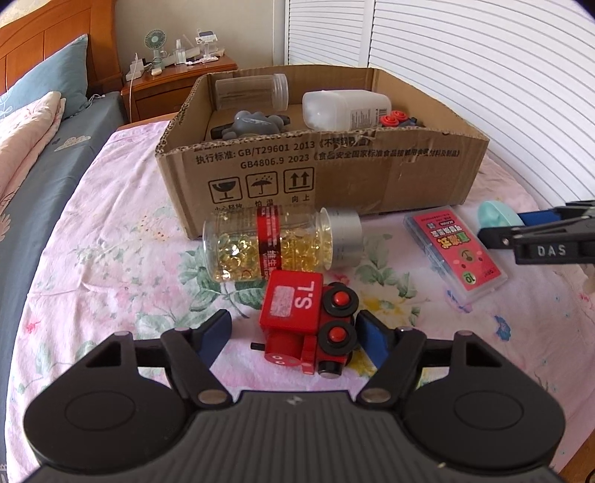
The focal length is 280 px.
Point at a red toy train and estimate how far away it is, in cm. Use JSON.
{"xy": [306, 317], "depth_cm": 12.7}
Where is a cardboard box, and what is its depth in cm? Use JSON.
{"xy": [379, 170], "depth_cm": 18.0}
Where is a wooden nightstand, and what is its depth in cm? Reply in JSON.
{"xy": [162, 94], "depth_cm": 86.3}
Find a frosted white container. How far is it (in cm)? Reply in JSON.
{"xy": [358, 108], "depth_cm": 25.3}
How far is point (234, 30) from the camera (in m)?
1.055
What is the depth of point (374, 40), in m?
0.584
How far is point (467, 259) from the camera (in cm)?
18.0
